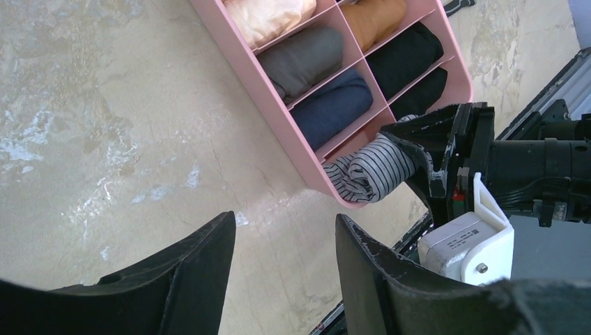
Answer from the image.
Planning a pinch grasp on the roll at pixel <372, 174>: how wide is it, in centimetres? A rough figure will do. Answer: approx. 5 cm
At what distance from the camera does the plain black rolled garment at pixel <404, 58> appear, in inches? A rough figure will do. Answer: approx. 14 in
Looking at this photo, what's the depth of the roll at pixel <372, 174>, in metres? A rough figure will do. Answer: approx. 0.26 m
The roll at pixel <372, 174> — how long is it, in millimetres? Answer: approx. 75 mm
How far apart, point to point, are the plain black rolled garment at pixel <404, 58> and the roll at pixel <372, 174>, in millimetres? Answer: approx. 165 mm
